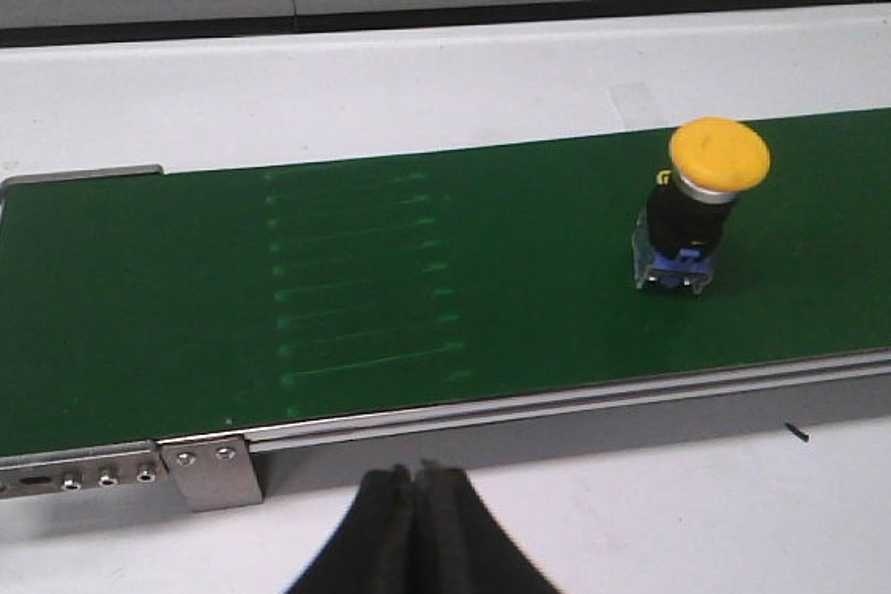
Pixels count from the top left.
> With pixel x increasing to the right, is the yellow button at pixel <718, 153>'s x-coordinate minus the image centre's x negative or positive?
Positive.
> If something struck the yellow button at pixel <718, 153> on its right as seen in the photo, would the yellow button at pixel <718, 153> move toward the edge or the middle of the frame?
The middle.
